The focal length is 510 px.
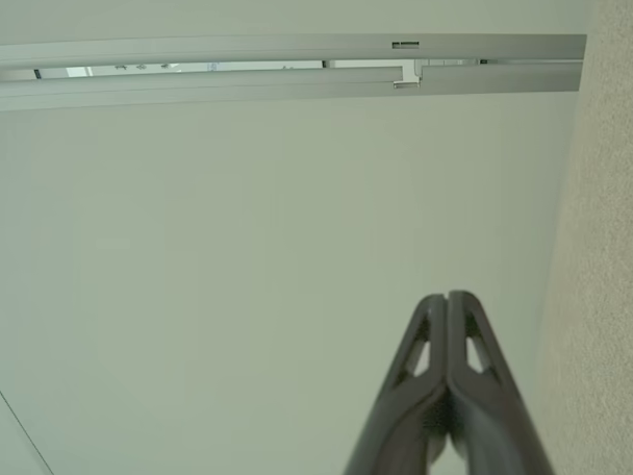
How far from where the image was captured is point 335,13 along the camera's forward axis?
0.658m

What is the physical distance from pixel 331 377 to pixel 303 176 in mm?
367

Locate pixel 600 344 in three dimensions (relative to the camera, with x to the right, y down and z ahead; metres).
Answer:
(0.168, 0.064, 0.277)

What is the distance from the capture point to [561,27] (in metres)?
0.607

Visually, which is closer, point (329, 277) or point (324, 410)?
point (329, 277)

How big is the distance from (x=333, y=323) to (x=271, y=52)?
41.4 centimetres

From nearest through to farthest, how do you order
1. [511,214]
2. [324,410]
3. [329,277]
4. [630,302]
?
[630,302], [511,214], [329,277], [324,410]

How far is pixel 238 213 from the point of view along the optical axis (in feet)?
2.533

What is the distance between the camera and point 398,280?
0.799 m

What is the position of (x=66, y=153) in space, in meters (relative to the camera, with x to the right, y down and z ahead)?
(-0.319, -0.107, 0.757)

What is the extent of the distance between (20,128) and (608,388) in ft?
2.485

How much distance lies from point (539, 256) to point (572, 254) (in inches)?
17.09

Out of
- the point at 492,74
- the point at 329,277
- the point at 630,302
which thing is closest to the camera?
the point at 630,302

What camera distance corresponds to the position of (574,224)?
13.34 inches

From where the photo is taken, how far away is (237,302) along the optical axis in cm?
84.2

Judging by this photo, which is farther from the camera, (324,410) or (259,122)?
(324,410)

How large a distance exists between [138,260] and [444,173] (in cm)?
46.3

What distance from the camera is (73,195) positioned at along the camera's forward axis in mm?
784

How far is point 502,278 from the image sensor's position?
0.773m

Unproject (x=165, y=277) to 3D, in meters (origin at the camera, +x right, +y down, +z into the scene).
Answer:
(-0.220, 0.063, 0.831)

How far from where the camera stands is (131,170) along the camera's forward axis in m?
0.756

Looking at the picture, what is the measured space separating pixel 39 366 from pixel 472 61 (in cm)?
82.9

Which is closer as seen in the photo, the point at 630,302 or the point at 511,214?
the point at 630,302
